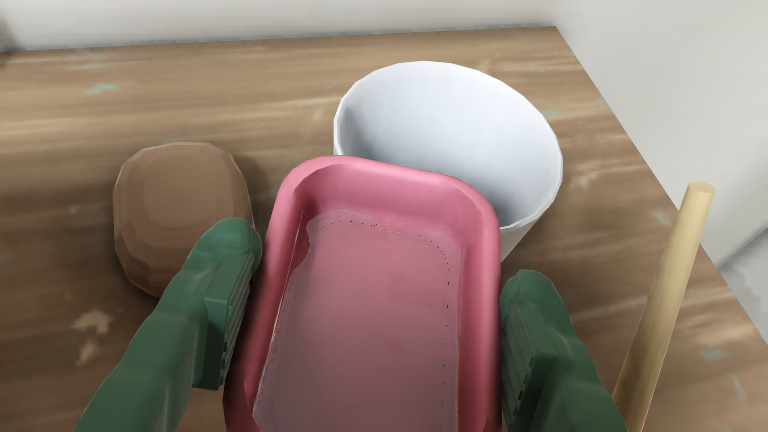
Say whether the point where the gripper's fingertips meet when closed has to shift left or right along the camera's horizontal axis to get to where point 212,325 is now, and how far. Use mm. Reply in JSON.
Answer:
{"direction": "left", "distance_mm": 37}

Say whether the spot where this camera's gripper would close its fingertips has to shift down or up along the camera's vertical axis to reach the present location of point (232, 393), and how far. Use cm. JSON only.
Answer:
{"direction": "down", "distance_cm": 1.8}

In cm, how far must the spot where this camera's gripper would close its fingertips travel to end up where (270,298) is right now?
3.2

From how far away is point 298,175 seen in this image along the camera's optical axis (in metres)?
0.186

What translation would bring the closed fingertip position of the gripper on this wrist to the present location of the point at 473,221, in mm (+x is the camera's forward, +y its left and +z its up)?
(19, -31, 22)

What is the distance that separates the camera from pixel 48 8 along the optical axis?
385mm

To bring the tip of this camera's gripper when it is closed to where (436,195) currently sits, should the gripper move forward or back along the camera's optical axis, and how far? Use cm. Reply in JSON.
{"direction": "forward", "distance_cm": 2.3}

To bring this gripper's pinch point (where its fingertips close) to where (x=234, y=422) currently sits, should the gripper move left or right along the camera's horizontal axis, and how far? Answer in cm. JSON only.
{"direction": "left", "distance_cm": 3.3}

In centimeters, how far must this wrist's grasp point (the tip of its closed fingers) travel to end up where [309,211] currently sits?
4.4

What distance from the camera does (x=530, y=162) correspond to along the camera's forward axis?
0.328 meters

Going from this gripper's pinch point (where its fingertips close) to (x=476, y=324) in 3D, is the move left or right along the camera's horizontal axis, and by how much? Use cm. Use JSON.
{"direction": "right", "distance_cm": 2.8}

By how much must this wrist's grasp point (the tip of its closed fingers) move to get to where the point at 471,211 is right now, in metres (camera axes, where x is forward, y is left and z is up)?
(0.019, -0.030, 0.025)

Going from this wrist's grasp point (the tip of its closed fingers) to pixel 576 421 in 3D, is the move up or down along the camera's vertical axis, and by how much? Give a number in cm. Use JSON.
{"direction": "down", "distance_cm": 1.8}

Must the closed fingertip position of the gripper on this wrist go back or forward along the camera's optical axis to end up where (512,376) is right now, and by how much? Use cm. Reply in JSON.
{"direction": "back", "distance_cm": 2.4}

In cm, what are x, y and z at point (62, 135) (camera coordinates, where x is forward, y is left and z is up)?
(36.5, 19.5, 4.9)

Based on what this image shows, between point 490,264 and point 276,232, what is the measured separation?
6.3cm

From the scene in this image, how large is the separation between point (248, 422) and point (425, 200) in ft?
0.304

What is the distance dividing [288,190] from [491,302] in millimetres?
69

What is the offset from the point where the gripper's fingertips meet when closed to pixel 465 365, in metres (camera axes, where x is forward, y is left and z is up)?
(0.000, -0.026, -0.020)

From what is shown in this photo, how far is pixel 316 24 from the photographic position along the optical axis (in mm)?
451
